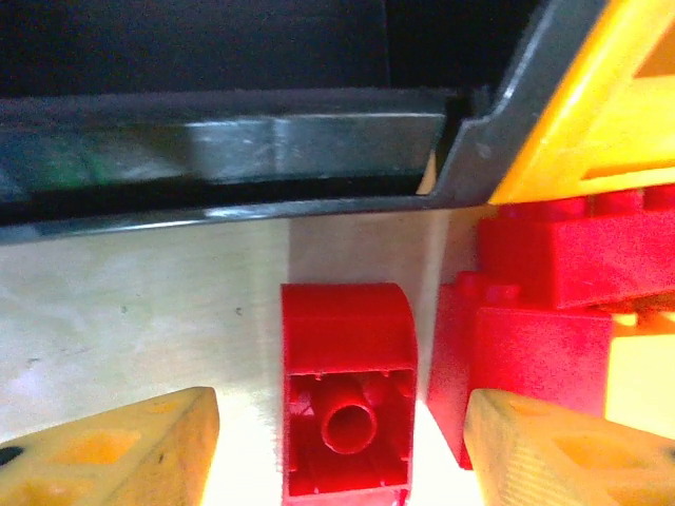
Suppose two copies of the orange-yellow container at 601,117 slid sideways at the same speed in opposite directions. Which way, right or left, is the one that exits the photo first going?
right
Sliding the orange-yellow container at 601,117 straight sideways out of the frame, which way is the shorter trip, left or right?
right
